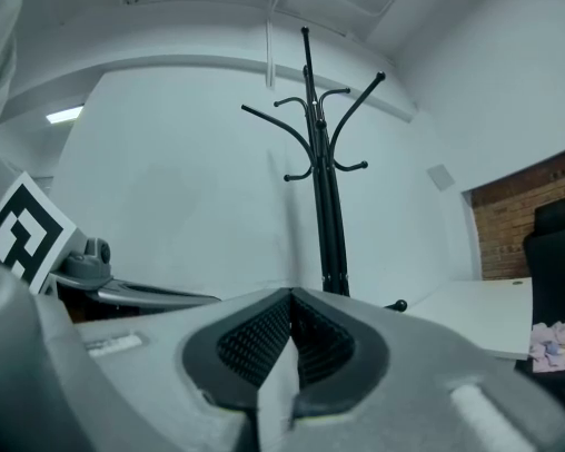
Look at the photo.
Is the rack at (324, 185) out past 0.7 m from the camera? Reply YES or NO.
NO
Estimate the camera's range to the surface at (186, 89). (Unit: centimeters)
Around 62.5 cm.
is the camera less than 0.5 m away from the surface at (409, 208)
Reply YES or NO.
NO
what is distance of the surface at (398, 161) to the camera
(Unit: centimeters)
It's about 96.7 cm away.
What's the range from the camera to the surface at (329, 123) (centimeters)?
83.6 cm or so.
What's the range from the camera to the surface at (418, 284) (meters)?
It's roughly 0.840 m from the lens.
